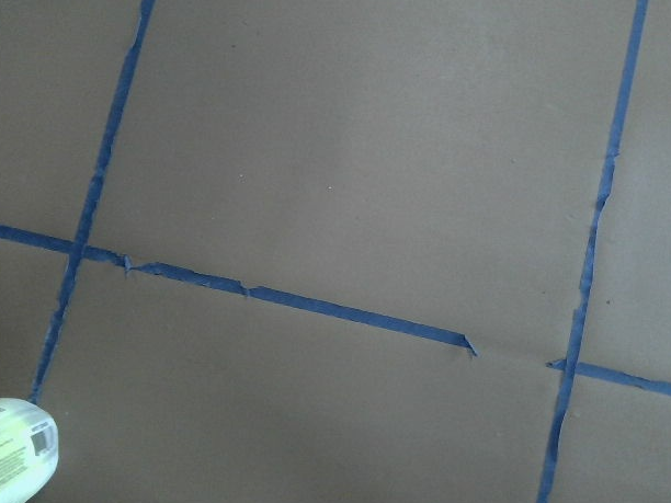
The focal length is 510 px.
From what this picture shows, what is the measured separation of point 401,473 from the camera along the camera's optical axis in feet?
1.274

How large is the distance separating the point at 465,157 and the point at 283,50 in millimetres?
171

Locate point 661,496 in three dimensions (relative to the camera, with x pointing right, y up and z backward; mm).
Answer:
(260, -196, -401)

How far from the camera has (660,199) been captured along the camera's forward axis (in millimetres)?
423

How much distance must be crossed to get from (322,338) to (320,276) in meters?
0.048

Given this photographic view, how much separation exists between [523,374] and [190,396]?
0.260 meters

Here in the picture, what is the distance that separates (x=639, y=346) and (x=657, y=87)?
221mm

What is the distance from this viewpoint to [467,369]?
399 millimetres

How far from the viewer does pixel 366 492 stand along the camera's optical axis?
385mm

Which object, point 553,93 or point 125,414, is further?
point 553,93

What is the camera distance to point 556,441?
399 mm

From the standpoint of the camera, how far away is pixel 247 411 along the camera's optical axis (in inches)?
15.10

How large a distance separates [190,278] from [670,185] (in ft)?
1.319

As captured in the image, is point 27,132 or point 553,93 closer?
point 27,132

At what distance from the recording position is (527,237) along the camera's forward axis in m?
0.412

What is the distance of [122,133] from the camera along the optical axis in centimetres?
39.4

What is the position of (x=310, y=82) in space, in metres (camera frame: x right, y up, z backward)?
(-0.020, 0.136, -0.409)

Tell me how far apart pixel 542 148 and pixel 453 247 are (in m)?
0.113

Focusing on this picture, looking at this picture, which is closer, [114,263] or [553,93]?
[114,263]

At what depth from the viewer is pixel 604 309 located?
0.412m

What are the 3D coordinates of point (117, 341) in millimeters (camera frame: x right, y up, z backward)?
(-163, -68, -381)
